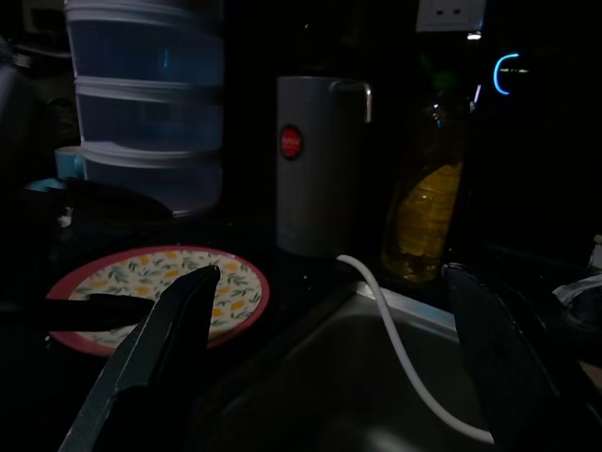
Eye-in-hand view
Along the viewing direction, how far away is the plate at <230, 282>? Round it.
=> 43 cm.
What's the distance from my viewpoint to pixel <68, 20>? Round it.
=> 54 cm.
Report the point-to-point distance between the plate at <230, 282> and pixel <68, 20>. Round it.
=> 44 cm.
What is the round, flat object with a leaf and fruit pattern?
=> A plate
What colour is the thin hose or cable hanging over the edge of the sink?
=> It is white.
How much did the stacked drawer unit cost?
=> Can't tell from the photo
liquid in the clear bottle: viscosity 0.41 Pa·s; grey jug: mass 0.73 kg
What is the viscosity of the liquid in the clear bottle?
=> The viscosity of the liquid is 0.41 Pa·s.
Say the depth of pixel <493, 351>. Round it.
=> 8 cm.
